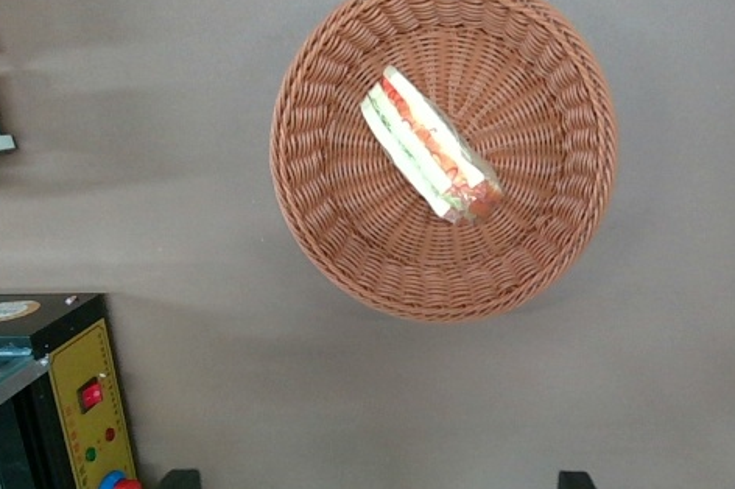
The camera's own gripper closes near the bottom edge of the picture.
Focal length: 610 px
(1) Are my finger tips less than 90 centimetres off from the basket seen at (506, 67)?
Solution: Yes
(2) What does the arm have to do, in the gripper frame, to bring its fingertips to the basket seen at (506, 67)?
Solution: Right by 8.2 centimetres, then up by 18.0 centimetres, then forward by 39.5 centimetres
